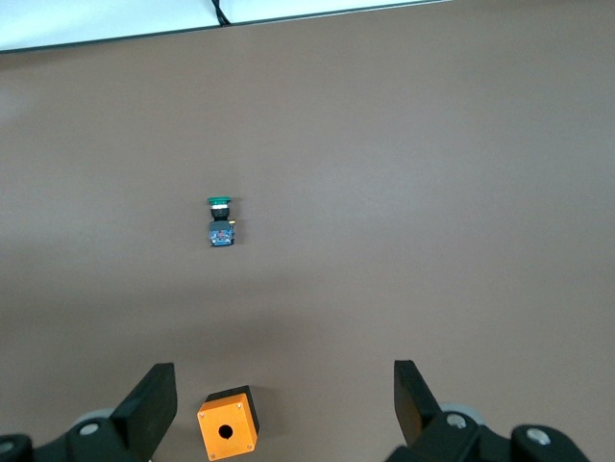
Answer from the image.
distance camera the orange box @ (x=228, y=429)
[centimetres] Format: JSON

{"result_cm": 57.3}

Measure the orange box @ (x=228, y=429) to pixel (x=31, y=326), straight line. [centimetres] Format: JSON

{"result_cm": 38.2}

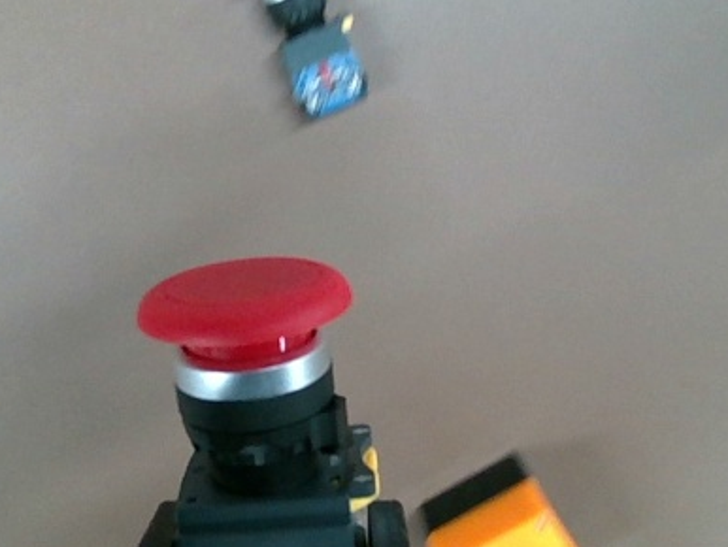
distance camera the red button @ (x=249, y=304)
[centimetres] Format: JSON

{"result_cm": 13.1}

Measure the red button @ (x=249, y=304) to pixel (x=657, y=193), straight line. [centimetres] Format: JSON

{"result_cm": 34.2}

